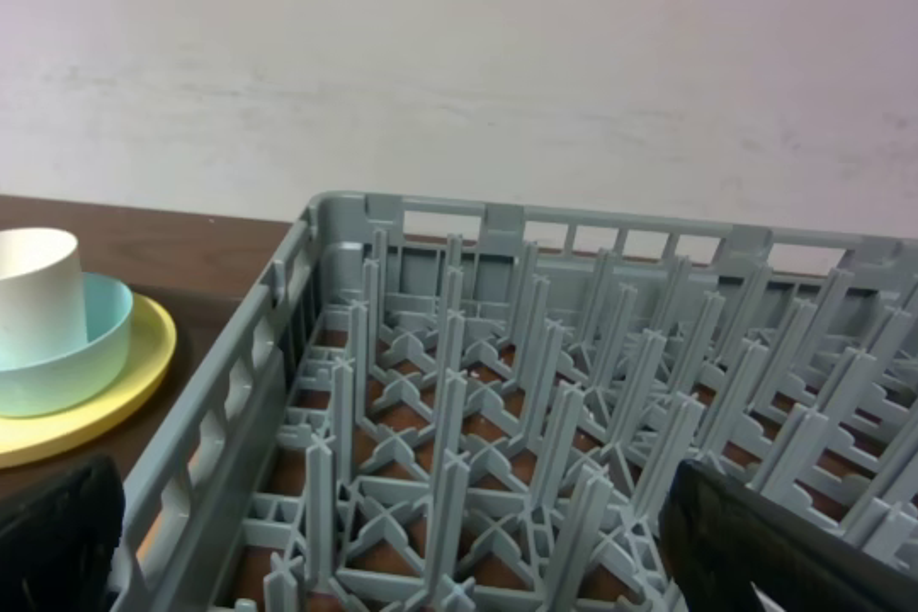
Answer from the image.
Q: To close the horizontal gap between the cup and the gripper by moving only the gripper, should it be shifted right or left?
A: left
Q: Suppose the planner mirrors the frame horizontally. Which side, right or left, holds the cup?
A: right
